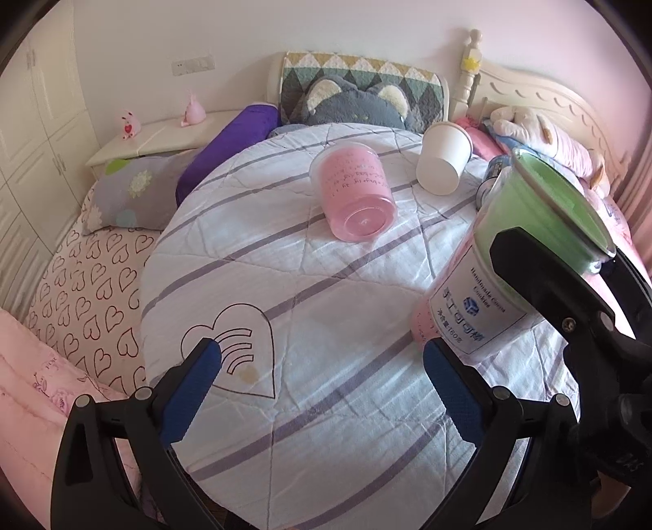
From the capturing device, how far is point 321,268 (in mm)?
190

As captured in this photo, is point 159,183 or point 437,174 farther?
point 159,183

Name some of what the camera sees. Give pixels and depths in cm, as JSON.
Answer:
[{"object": "pink cup", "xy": [355, 192], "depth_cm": 17.4}]

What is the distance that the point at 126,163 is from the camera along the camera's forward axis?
2.539ft

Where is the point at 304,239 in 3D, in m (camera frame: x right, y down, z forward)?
(-0.013, -0.024, 0.206)

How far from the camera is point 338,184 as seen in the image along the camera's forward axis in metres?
0.183

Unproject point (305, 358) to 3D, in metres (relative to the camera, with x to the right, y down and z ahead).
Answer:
(-0.009, 0.055, 0.147)

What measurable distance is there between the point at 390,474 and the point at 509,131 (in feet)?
3.972

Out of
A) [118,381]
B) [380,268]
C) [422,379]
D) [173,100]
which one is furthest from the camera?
[173,100]

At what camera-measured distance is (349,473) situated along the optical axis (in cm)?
10.4

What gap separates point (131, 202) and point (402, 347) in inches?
39.47

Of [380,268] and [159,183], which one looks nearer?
[380,268]

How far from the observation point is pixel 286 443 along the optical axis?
0.375 feet

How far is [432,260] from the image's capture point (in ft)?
0.669

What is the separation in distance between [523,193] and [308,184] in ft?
0.709

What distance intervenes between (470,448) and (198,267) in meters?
0.238

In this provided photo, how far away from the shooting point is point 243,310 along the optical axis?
0.163m

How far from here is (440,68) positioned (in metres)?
0.766
